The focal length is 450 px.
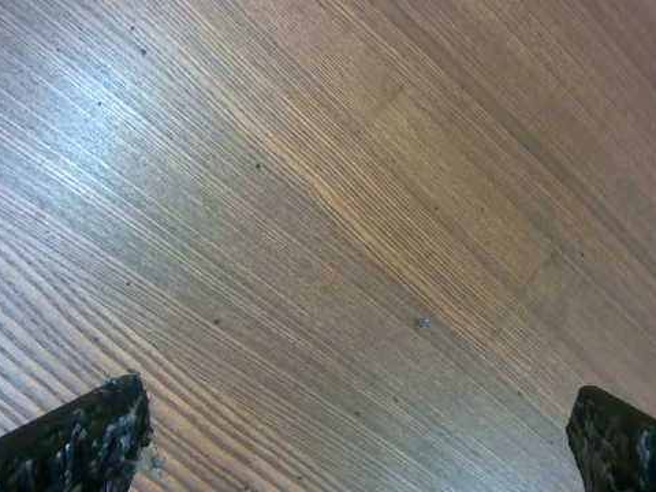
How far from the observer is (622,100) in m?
0.351

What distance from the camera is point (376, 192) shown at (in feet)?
0.943

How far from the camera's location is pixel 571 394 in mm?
318

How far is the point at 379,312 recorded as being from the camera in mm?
282

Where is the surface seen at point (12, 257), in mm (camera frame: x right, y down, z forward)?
(-157, 6, 234)

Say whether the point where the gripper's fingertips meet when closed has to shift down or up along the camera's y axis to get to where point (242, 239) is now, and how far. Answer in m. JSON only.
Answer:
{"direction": "up", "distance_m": 0.038}

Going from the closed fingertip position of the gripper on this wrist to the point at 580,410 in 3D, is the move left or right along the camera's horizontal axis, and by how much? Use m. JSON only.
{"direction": "right", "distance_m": 0.046}

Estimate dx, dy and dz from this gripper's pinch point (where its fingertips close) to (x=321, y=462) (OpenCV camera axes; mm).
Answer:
(-11, 96, 172)

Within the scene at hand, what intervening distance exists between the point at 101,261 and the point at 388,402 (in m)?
0.186

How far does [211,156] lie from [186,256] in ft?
0.194

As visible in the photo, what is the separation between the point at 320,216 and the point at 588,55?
26.7 centimetres

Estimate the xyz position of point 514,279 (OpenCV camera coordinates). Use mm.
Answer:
(136, 24, 311)

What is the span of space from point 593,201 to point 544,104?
87 millimetres

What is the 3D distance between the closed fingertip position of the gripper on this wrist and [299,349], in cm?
17.7

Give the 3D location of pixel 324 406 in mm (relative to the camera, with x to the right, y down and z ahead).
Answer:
(-1, 97, 269)

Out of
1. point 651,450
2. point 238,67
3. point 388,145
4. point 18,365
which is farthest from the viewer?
point 388,145

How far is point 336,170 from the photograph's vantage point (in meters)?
0.281

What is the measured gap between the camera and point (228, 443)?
0.254 m

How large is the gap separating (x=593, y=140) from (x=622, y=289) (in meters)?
0.123

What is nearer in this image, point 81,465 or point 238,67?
point 81,465

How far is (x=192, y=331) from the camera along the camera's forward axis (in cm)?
25.3

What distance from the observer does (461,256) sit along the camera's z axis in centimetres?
30.1

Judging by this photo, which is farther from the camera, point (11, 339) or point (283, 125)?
point (283, 125)

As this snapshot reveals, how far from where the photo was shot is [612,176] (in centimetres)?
34.3

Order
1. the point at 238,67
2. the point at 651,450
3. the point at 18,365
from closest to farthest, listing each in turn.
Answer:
the point at 651,450 < the point at 18,365 < the point at 238,67

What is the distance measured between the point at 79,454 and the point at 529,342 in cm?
30.2

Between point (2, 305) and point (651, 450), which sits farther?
point (2, 305)
